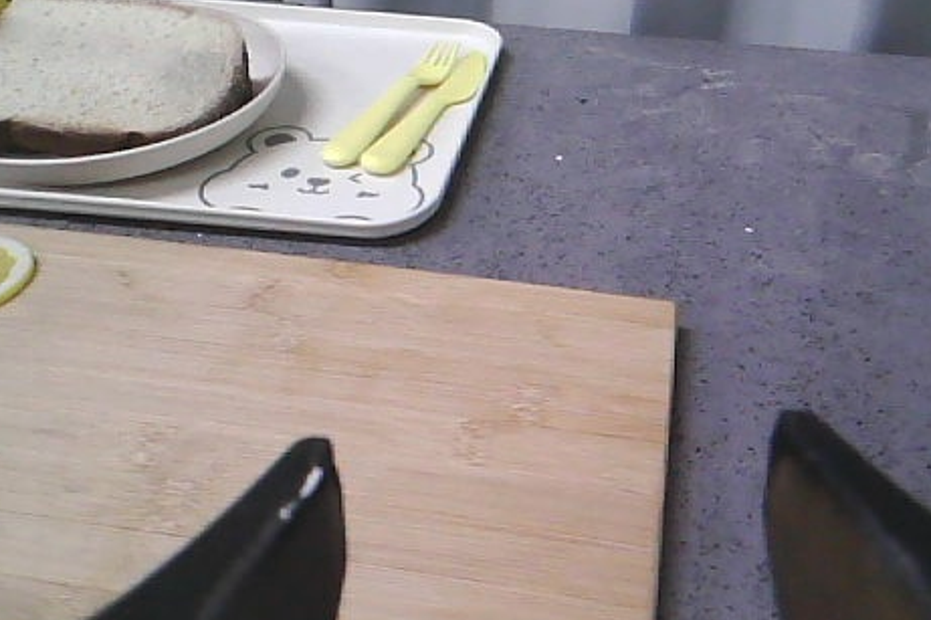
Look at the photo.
> Give the lateral move that would center the gripper on the cutting board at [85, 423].
Options: 166 mm to the left | 166 mm to the right
166 mm to the left
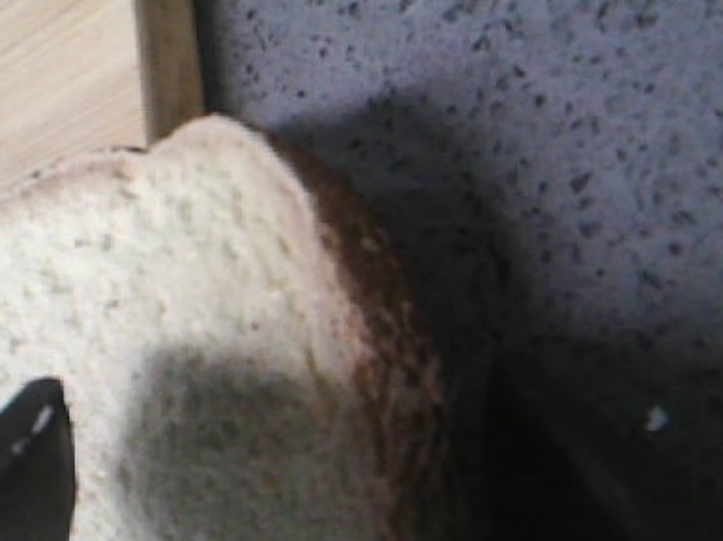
> Give the lateral move that would center the gripper on the cutting board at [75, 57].
Options: 43 mm to the right | 43 mm to the left
43 mm to the left
